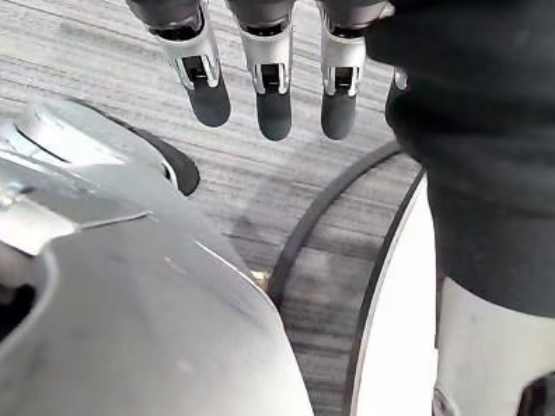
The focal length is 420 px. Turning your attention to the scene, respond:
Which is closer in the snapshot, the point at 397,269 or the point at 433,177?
the point at 433,177

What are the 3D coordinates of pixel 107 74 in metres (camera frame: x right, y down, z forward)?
(-0.216, -0.169, 0.581)

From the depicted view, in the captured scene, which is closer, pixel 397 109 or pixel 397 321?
pixel 397 109

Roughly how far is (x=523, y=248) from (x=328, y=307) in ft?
1.753

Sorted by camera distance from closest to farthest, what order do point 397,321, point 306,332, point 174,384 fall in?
point 174,384 < point 397,321 < point 306,332

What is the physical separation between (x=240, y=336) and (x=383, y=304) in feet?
0.432

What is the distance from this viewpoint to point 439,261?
0.248ft

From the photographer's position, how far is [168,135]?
0.580 meters

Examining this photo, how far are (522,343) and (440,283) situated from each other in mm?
17

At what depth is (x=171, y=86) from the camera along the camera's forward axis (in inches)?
23.25

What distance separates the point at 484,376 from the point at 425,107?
0.166 ft

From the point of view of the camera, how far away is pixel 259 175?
0.589 meters

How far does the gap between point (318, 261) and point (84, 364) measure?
50.8cm

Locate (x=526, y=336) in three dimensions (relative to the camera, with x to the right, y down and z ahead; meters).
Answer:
(0.042, 0.022, 0.066)

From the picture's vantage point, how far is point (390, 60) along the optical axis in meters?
0.063

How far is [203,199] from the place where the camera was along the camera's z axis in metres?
0.573

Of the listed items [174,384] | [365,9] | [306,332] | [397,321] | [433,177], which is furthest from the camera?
[306,332]

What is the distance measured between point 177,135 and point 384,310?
0.418m

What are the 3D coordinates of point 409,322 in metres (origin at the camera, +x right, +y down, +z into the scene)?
(0.081, 0.070, 0.248)

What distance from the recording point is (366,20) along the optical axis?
0.136 meters

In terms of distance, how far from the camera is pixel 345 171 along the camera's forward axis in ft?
1.979

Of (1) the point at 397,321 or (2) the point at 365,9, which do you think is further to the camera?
(1) the point at 397,321

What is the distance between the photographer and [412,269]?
0.251 metres
